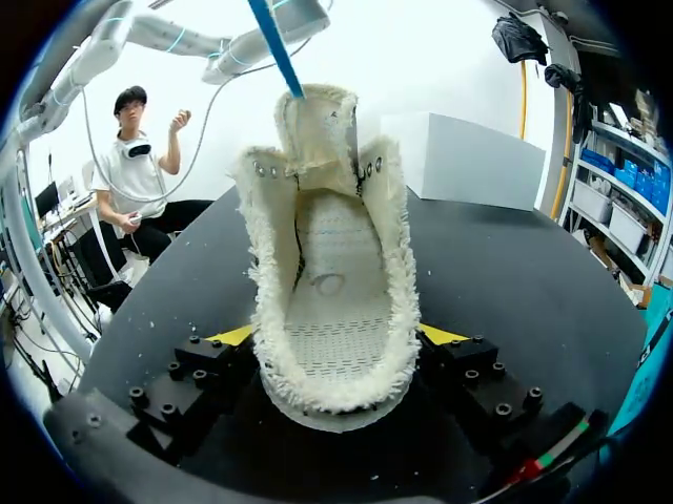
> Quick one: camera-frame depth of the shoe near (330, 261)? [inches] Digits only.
6.5
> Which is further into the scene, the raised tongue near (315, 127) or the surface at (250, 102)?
surface at (250, 102)
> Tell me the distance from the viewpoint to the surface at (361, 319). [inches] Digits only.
4.8
